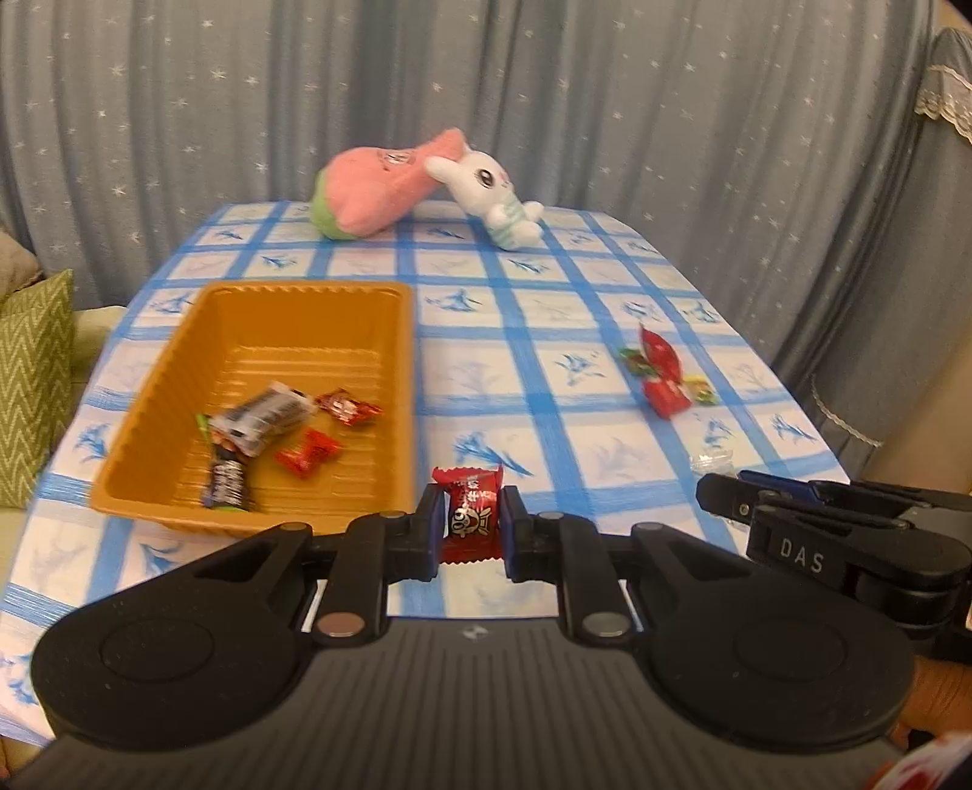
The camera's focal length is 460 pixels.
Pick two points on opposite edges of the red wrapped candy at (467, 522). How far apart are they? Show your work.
Real span ≈ 3.3 cm
Edges: (467, 467), (467, 563)
Span in pixels = 563 − 467 = 96 px
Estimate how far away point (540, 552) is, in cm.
9.7
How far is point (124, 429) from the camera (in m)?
0.25
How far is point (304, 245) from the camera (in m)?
0.61
